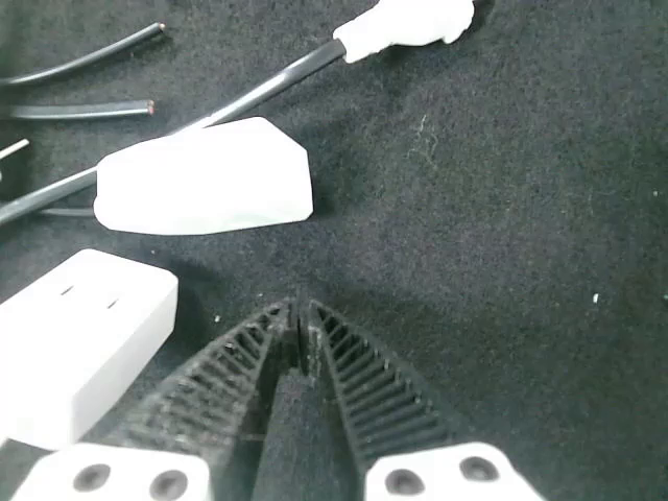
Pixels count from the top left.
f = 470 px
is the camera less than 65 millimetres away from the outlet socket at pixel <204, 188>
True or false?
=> false
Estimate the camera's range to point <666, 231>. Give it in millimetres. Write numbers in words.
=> one hundred thirty-three millimetres
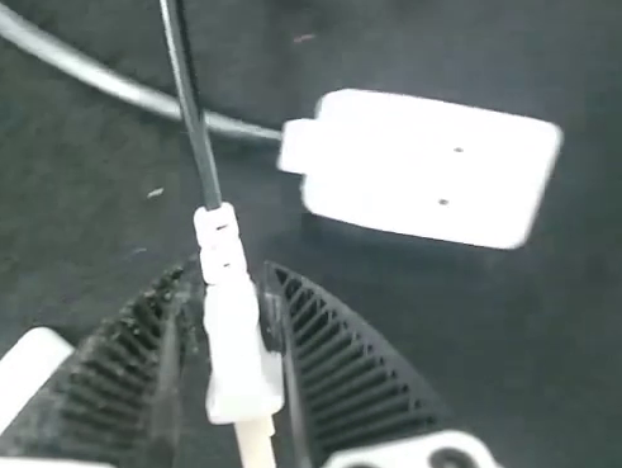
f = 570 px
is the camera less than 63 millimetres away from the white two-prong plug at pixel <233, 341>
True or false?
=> false
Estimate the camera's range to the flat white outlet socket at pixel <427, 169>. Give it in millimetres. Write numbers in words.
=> one hundred twenty-nine millimetres
